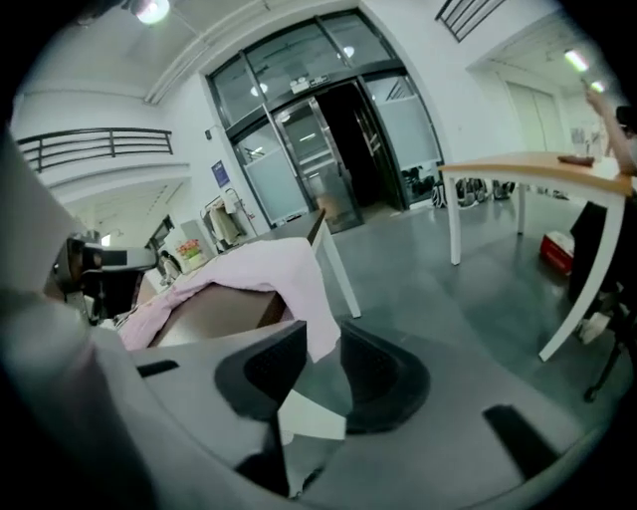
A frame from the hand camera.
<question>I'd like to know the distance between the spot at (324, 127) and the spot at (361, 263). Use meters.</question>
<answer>Around 2.228 m.</answer>
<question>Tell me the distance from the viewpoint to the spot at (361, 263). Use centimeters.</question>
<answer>Close to 155.7 cm.</answer>
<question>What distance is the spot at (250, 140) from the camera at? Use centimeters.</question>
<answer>I'd estimate 231.5 cm.</answer>
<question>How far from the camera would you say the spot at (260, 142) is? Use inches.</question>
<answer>Looks like 91.3 in.</answer>
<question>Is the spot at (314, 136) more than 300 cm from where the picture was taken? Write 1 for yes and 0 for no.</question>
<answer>0</answer>
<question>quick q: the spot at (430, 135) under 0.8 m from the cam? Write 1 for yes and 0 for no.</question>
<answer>0</answer>
